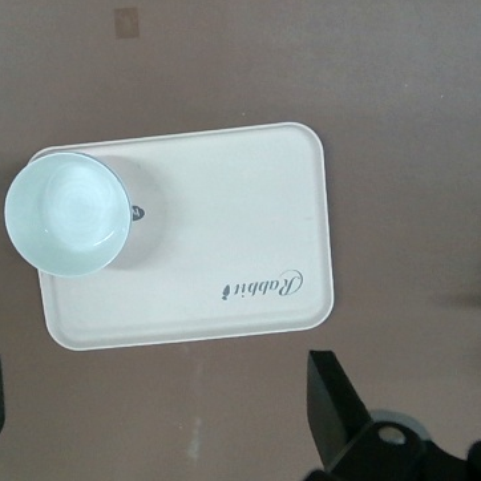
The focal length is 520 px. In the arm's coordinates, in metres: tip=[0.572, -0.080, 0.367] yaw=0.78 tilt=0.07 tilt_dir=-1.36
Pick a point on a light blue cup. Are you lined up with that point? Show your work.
Light blue cup: at (69, 211)
Spot straight below the gripper: (193, 176)
Gap right in the image: about -0.125 m
Gap up in the image: about -0.032 m
Image right, in the arm's axes = (cos(yaw), sin(yaw)) = (cos(0.78), sin(0.78)) = (0.711, 0.703)
Image up, in the arm's axes = (-sin(yaw), cos(yaw)) = (-0.703, 0.711)
Move = gap right * image right + gap up * image up = -0.125 * (0.711, 0.703) + (-0.032) * (-0.703, 0.711) = (-0.066, -0.111) m
Goal = tip + move = (0.572, -0.080) + (-0.066, -0.111) = (0.506, -0.191) m
Length of the move = sqrt((-0.066)^2 + (-0.111)^2) = 0.129 m
Lined up (within 0.02 m)? 0.129 >= 0.02, so no
